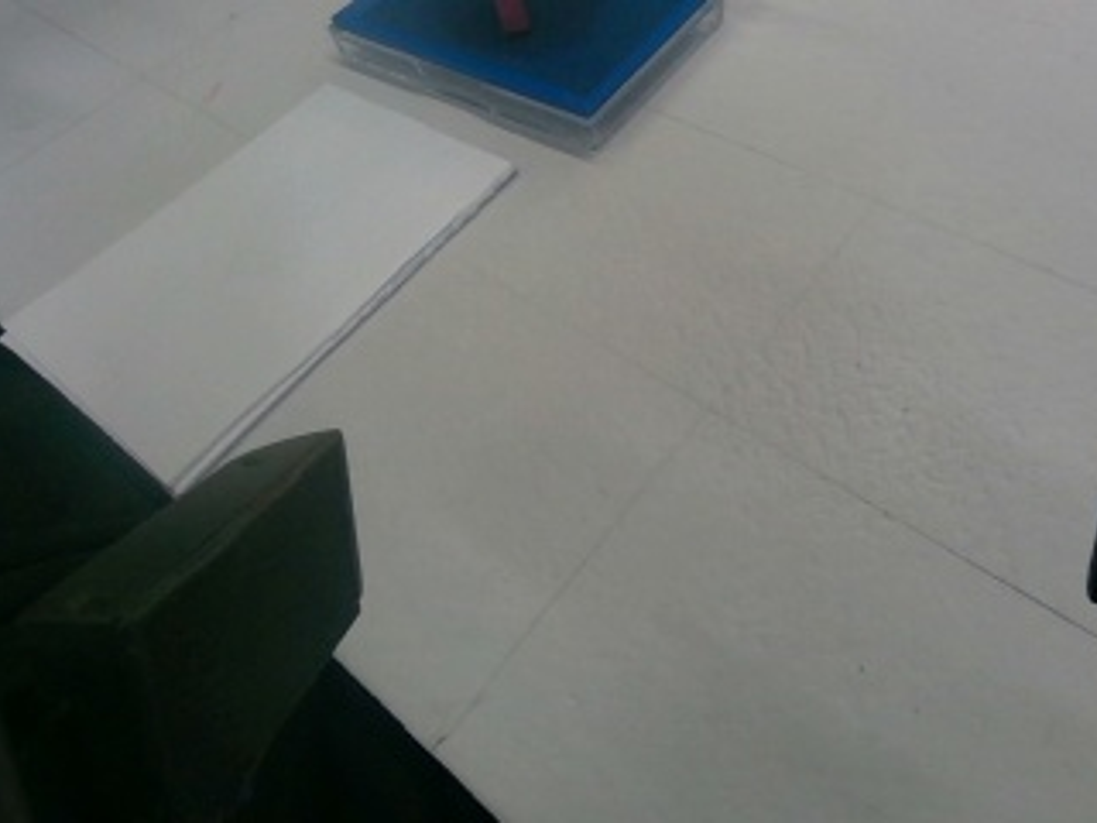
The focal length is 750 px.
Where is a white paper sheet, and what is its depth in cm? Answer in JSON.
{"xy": [197, 317], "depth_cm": 24.4}
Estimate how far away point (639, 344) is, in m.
0.22
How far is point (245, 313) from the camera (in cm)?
24.3
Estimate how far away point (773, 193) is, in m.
0.24
